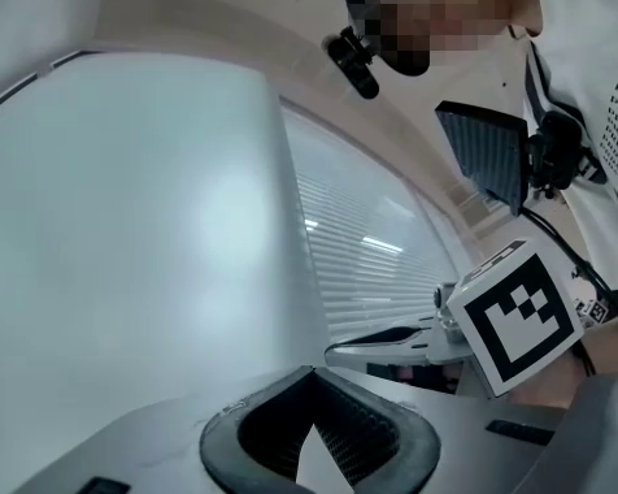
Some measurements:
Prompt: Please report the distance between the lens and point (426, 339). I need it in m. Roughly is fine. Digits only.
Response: 0.13

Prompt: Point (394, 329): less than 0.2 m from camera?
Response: Yep.

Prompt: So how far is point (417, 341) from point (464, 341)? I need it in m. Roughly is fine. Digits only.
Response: 0.04

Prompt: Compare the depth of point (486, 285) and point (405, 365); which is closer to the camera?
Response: point (486, 285)

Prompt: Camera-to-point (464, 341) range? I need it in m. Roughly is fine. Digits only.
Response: 0.10

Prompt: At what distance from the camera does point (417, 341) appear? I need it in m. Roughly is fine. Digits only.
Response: 0.13

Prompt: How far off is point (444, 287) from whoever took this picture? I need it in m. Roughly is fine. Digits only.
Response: 0.15

